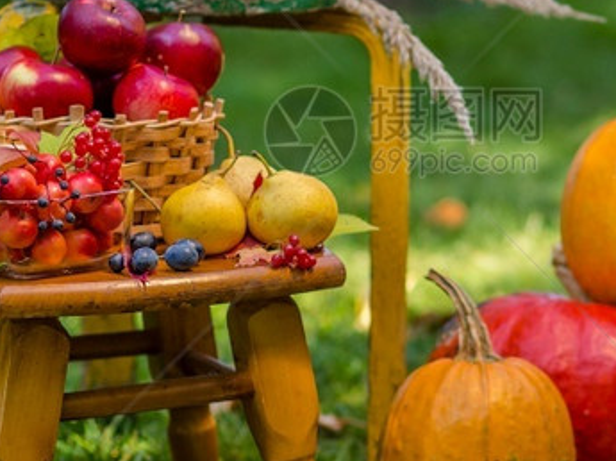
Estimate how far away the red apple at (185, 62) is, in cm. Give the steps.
Edge pixels: (148, 29), (220, 76)
True size ≈ 13.5 cm
Apparent size = √((220 − 148)² + (76 − 29)²) = 86 px
Focal length ≈ 1620 px
Distance = focal length × true size ÷ apparent size = 1620 × 13.5 ÷ 86 = 254.3 cm
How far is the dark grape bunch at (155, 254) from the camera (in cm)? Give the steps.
Edge pixels: (113, 254), (196, 267)
True size ≈ 11.9 cm
Apparent size = √((196 − 113)² + (267 − 254)²) = 84 px
Distance = focal length × true size ÷ apparent size = 1620 × 11.9 ÷ 84 = 229.5 cm
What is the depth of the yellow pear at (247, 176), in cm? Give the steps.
Edge pixels: (229, 188), (262, 158)
True size ≈ 6.8 cm
Apparent size = √((262 − 229)² + (188 − 158)²) = 45 px
Distance = focal length × true size ÷ apparent size = 1620 × 6.8 ÷ 45 = 244.8 cm
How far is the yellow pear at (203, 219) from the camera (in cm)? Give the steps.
Edge pixels: (160, 214), (246, 214)
True size ≈ 12.5 cm
Apparent size = 246 − 160 = 86 px
Distance = focal length × true size ÷ apparent size = 1620 × 12.5 ÷ 86 = 235.5 cm
